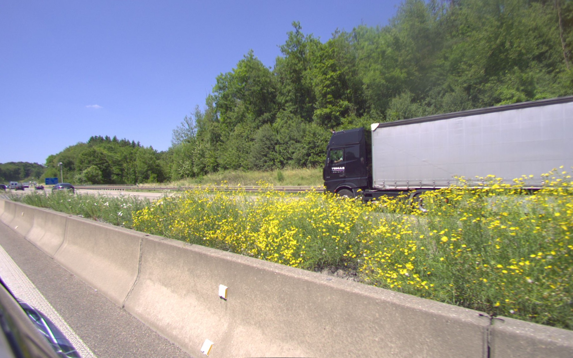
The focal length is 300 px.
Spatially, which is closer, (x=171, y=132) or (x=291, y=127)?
(x=291, y=127)

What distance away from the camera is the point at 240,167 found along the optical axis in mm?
42549

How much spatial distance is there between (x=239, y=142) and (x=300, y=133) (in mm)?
11773

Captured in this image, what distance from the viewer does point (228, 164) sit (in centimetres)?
4512

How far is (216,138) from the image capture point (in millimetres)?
50426

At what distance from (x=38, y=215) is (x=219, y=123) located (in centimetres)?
5459

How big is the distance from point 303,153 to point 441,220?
31.7m

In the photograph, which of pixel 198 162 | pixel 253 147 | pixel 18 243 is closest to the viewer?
pixel 18 243

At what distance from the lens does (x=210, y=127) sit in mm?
50067

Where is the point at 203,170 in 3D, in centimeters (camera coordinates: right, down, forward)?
(-1321, -125, 4980)

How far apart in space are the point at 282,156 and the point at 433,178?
26.0 meters

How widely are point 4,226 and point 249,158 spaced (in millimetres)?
30952

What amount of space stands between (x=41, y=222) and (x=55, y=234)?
1513 millimetres

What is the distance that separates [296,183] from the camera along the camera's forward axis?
30591mm

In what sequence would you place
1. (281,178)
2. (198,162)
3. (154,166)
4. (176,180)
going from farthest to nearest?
(154,166)
(176,180)
(198,162)
(281,178)

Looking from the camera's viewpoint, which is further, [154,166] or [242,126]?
[154,166]

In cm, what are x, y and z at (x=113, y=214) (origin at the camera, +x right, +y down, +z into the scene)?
(-339, 70, 598)

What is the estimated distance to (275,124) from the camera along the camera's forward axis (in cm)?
4344

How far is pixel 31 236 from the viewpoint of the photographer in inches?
297

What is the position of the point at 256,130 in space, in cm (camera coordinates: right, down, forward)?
(-359, -656, 4250)

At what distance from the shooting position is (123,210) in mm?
6292

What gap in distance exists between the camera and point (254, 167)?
38.8m

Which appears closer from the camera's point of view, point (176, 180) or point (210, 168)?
point (210, 168)
